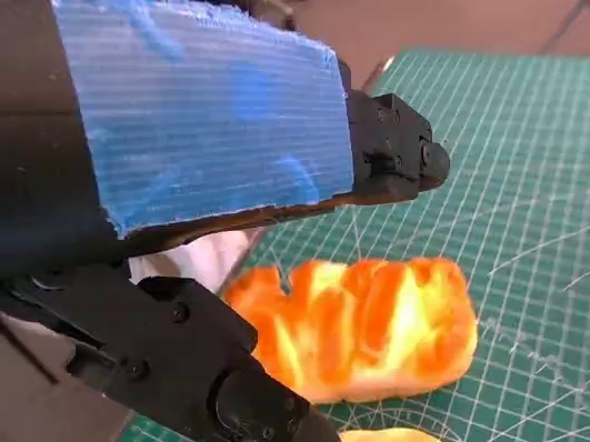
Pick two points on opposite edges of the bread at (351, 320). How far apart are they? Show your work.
Actual size ≈ 5.6 cm
Opposite edges: (349, 266), (355, 400)
Size in pixels = √((355 - 349)² + (400 - 266)²) = 134 px
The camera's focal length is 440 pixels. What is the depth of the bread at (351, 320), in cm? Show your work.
Distance = focal length · actual size / size in pixels = 440 · 5.6 / 134 = 18.4 cm
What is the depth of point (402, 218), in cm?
26.3
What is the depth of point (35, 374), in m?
1.158
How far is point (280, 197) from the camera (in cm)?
7.2
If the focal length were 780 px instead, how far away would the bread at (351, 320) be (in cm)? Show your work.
Distance = focal length · actual size / size in pixels = 780 · 5.6 / 134 = 32.6 cm
